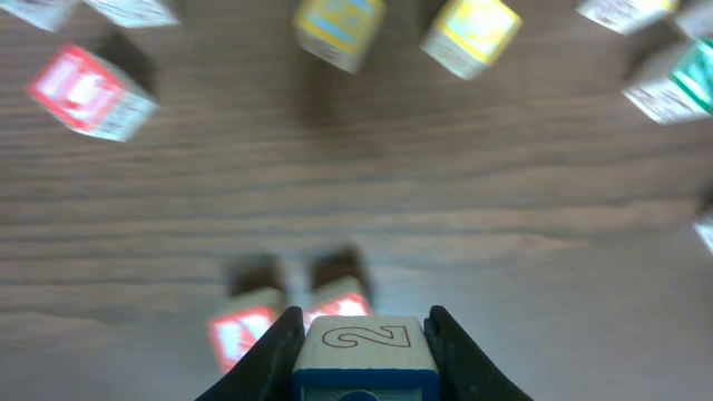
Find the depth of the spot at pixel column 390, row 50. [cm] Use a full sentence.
From the viewpoint of this photo, the spot at pixel column 390, row 50 is 20.3 centimeters away.
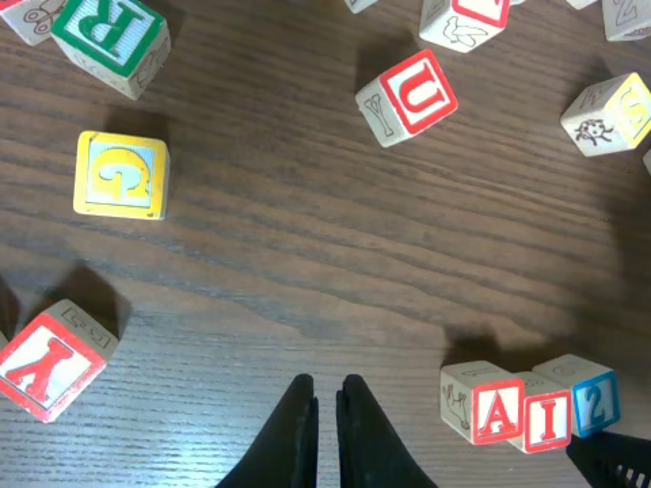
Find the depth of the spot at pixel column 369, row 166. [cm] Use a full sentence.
From the viewpoint of this photo, the spot at pixel column 369, row 166 is 22.1 centimeters away.
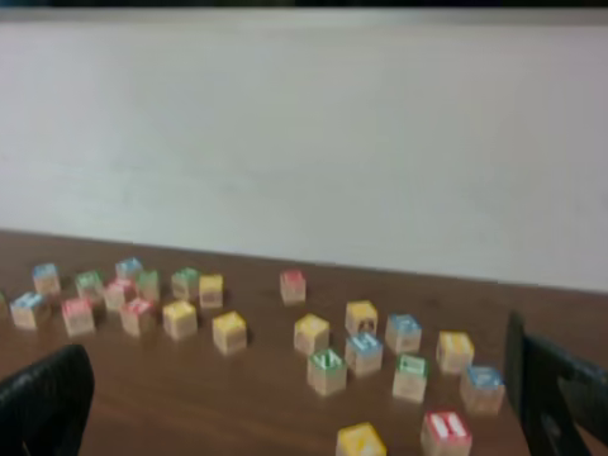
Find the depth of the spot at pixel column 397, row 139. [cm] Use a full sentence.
From the viewpoint of this photo, the spot at pixel column 397, row 139 is 59.2 centimeters away.
